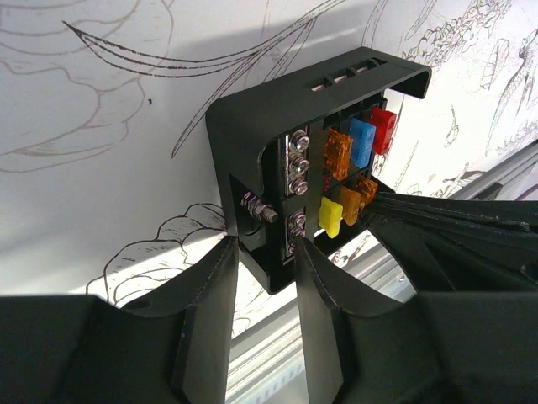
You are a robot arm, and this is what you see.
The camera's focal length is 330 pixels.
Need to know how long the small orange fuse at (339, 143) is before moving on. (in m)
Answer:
0.018 meters.
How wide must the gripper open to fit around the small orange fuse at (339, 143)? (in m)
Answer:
0.010 meters.
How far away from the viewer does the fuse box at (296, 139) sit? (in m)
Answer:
0.112 meters.
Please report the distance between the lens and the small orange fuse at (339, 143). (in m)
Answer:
0.124 meters.
